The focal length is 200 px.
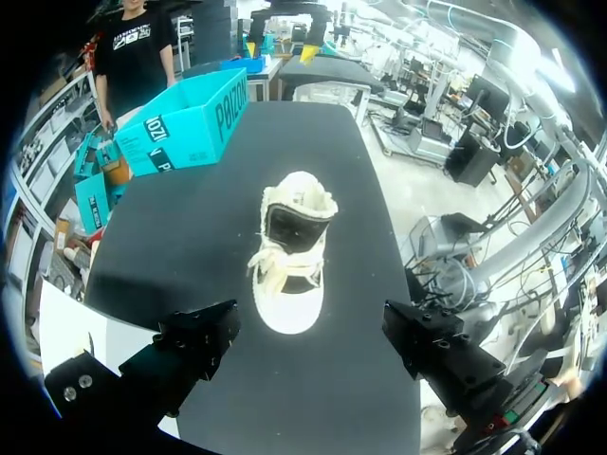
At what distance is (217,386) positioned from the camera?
0.658ft

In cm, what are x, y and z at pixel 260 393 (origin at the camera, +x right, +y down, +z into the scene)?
(-5.9, 23.1, 20.6)

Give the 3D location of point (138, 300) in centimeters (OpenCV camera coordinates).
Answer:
(-28.6, 12.6, 24.7)

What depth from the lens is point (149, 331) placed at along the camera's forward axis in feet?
0.722

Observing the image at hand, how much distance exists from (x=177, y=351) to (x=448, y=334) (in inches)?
4.05

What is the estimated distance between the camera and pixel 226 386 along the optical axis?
0.204m

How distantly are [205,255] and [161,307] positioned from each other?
12.3cm

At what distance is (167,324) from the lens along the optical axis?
60 millimetres

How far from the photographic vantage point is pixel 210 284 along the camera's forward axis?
0.289 metres

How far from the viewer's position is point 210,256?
31.4cm

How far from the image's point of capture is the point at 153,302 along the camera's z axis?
0.252 m

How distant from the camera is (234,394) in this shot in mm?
198

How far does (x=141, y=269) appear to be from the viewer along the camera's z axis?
0.280m

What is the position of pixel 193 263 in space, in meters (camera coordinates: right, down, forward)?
(-0.185, 0.058, 0.304)
